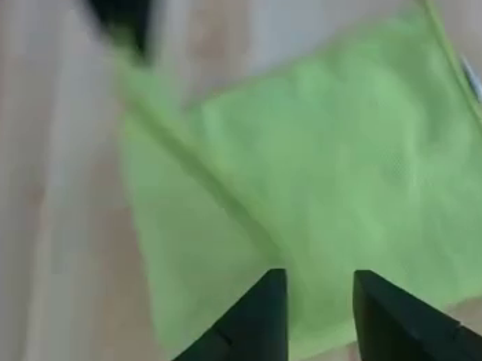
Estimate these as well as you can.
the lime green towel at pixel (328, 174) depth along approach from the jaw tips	0.136 metres
